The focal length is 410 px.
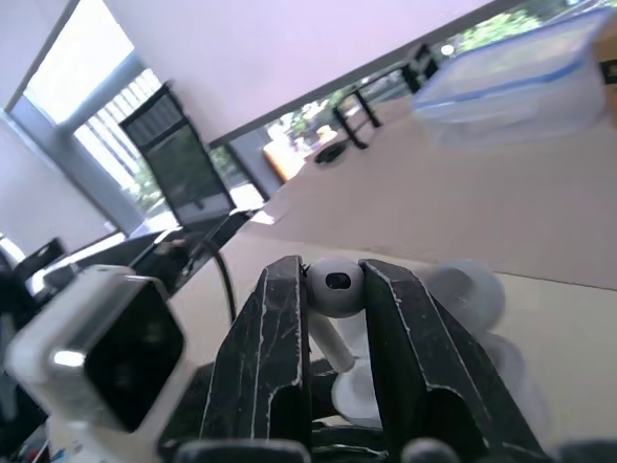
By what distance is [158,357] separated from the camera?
0.467 ft

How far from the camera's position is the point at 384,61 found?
2.893ft

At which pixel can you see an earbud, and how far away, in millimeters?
(335, 283), 93 millimeters

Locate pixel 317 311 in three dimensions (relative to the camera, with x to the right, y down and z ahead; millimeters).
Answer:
(2, 19, 97)

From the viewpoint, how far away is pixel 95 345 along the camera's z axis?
124mm

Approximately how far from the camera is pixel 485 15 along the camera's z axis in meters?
0.707

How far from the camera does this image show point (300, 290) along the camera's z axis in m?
0.078

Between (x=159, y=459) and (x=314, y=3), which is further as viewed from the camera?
(x=314, y=3)

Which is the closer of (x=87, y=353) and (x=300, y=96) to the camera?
(x=87, y=353)

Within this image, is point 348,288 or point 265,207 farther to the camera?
point 265,207

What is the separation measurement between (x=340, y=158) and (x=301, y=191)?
0.090 metres

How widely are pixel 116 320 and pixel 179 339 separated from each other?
2.7 cm

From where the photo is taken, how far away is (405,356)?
0.065 meters

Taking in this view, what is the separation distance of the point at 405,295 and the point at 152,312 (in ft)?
0.332

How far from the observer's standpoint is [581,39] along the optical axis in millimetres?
373

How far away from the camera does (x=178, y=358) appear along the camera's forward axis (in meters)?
0.150

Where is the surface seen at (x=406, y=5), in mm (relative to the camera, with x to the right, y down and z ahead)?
(190, -435, 778)

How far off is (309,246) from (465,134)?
9.03 inches
